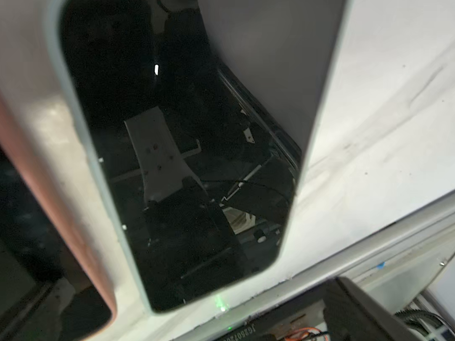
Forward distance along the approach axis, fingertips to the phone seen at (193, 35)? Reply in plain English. The remaining forward travel before the fingers are even with the phone seen at (193, 35) is 0.6in.
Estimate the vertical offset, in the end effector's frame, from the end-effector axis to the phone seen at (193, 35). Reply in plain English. The gripper's vertical error to the phone seen at (193, 35), expressed in its own frame, is 3.0in up.
